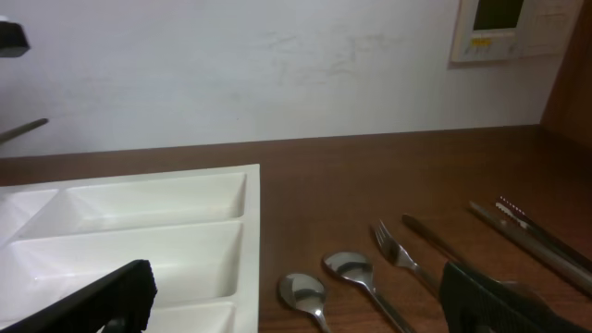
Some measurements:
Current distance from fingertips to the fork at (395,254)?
About 26.5 centimetres straight-line.

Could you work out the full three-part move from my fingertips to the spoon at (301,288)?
Move the gripper 0.7 centimetres right, 16.3 centimetres down and 14.8 centimetres forward.

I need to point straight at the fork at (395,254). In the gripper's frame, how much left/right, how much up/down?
The sideways and vertical offset from the gripper's axis to the fork at (395,254) is 11.0 centimetres right and 15.3 centimetres down.

